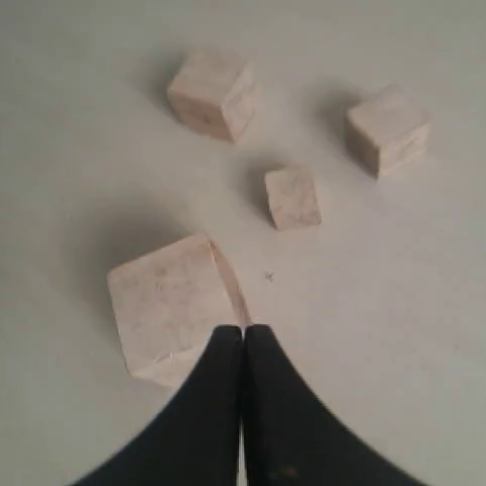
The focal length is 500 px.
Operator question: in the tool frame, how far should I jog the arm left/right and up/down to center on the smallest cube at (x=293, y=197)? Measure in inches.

2 inches to the right, 2 inches down.

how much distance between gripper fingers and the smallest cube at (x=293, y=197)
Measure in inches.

About 11 inches.

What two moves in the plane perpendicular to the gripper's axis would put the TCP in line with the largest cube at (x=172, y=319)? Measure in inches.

2 inches to the left, 4 inches down.

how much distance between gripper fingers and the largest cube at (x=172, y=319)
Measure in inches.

About 8 inches.

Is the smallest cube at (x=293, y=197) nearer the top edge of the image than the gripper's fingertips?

Yes.

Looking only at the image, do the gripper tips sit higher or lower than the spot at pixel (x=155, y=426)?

Higher.

